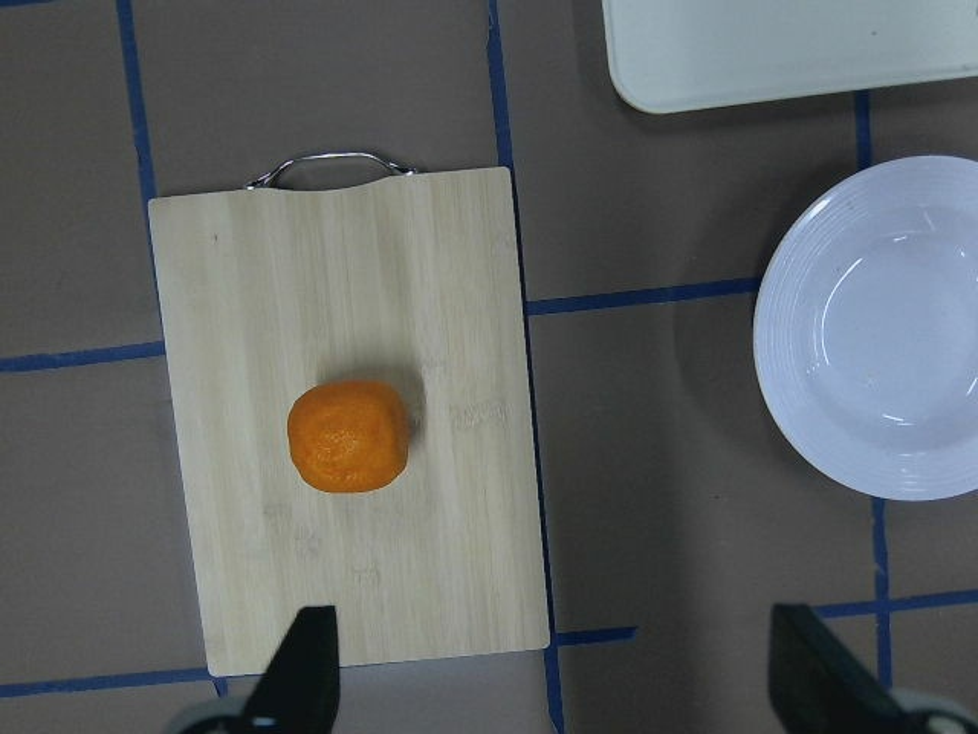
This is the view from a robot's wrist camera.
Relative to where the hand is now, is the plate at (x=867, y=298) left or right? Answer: Going by the photo, right.
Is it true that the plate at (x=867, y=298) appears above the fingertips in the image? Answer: Yes.
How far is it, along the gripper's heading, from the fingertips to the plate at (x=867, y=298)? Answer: Approximately 12.9 inches.
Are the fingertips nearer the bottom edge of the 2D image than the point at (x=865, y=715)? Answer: No.
